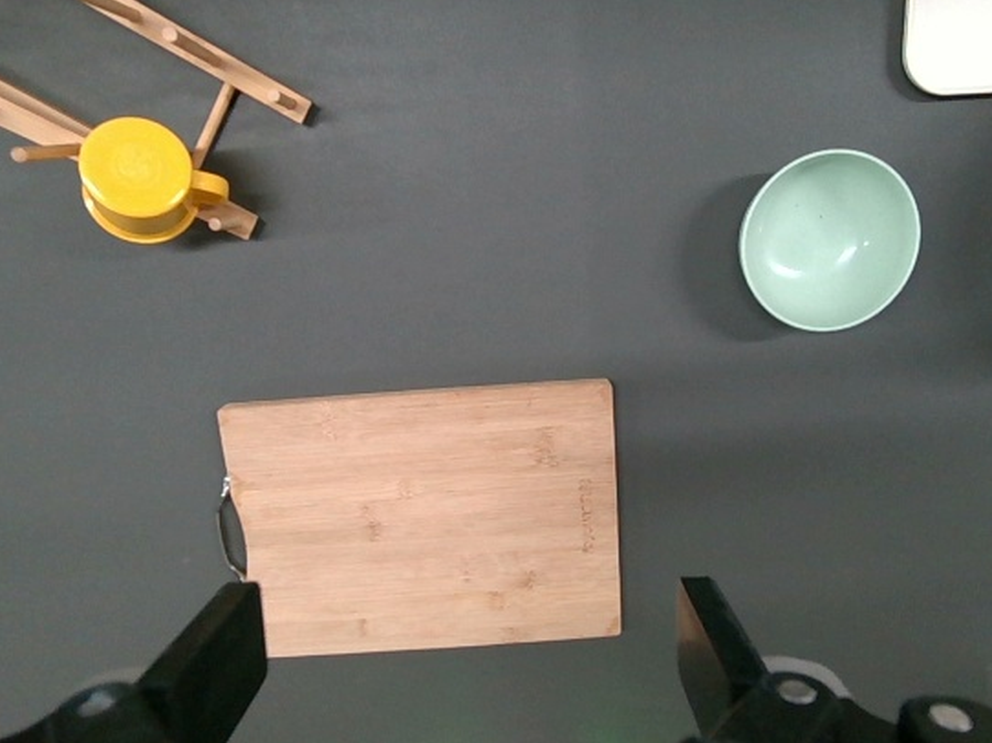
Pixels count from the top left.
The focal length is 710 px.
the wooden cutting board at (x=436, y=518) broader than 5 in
Yes.
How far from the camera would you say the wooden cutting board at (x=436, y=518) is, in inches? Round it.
24
